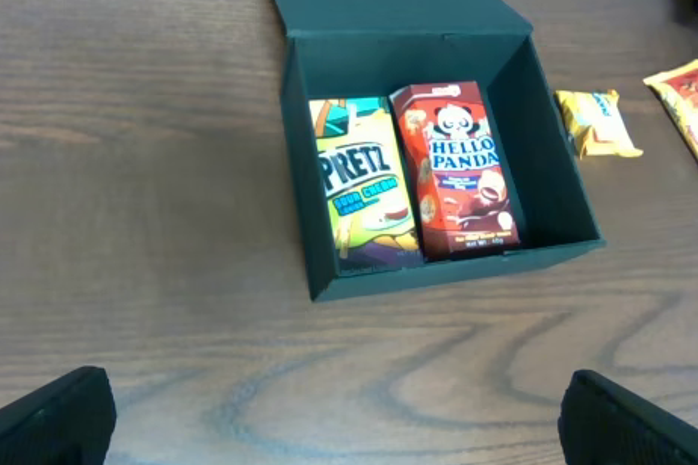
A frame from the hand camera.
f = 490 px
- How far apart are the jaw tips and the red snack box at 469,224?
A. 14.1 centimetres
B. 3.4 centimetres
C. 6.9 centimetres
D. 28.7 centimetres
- D
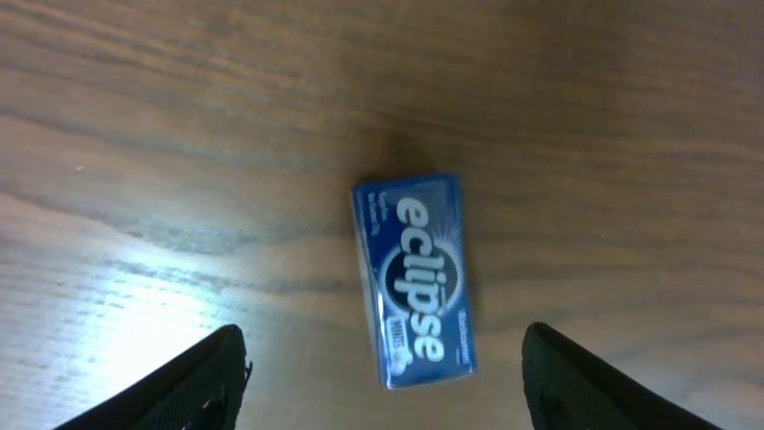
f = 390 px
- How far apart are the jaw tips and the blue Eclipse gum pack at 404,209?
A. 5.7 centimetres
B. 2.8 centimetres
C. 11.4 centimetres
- A
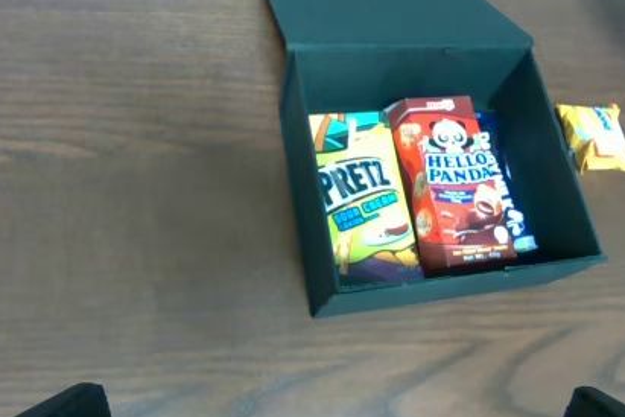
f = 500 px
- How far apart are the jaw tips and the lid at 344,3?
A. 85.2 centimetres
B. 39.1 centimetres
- B
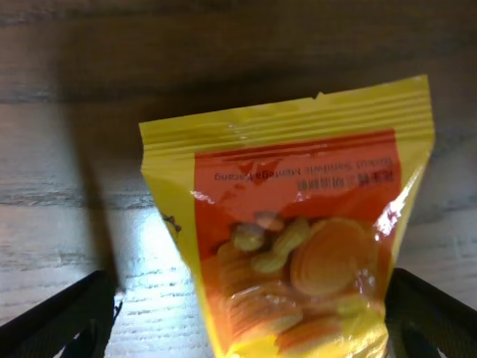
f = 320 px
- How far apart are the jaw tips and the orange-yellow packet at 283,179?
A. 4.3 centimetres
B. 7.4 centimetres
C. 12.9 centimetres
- A
